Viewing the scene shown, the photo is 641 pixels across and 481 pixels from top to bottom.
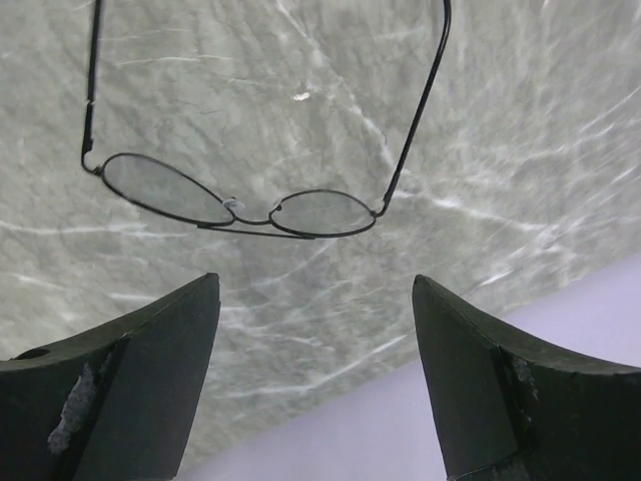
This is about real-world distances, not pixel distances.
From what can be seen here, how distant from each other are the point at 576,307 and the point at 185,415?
41.3 centimetres

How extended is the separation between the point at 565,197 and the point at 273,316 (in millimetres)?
251

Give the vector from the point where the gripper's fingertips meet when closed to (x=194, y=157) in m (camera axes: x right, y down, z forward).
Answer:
(-0.064, -0.060, 0.054)

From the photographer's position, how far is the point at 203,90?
188 mm

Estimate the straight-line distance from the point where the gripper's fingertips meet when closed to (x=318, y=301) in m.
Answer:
0.138

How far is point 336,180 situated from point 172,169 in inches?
3.63

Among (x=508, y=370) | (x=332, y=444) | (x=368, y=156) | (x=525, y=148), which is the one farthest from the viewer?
(x=332, y=444)

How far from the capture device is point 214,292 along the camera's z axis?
0.145 m

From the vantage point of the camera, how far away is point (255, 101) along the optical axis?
0.652 ft

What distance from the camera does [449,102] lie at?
0.777ft

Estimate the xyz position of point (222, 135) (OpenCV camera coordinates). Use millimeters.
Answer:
(-54, -53, 202)

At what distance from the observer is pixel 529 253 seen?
34.0cm

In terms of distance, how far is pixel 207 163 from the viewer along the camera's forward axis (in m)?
0.207

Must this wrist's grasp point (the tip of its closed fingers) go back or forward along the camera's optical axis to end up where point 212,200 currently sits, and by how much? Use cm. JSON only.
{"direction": "forward", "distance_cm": 6.9}

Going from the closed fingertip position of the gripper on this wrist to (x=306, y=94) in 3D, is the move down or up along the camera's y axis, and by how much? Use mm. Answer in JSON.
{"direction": "up", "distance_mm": 94}

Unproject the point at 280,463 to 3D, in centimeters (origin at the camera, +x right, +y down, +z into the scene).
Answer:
(-4.2, 20.3, 35.2)

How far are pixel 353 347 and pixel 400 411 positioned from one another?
91 millimetres

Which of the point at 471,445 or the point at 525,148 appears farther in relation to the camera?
the point at 525,148

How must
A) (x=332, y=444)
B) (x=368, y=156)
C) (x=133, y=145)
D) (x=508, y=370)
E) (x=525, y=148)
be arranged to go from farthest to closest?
(x=332, y=444) → (x=525, y=148) → (x=368, y=156) → (x=133, y=145) → (x=508, y=370)

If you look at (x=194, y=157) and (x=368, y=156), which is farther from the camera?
(x=368, y=156)

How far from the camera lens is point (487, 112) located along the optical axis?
0.250 m

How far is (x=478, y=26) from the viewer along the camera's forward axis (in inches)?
8.58

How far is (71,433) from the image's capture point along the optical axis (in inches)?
2.59

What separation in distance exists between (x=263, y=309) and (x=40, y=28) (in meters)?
0.189

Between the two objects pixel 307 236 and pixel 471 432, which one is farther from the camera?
pixel 307 236

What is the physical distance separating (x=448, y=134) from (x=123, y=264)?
0.209 metres

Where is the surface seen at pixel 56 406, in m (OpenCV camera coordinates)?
(-0.043, 0.027, 0.062)
